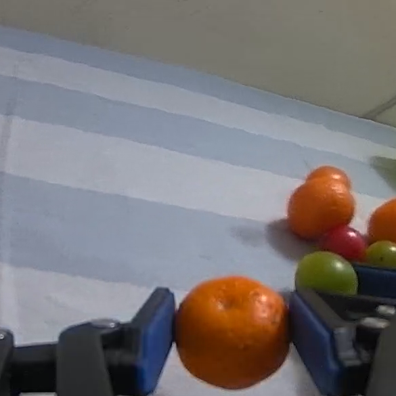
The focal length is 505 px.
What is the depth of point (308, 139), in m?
0.430
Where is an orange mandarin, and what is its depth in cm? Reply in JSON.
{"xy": [231, 340], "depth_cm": 13.5}
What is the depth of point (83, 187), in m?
0.254
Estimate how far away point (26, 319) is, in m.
0.174
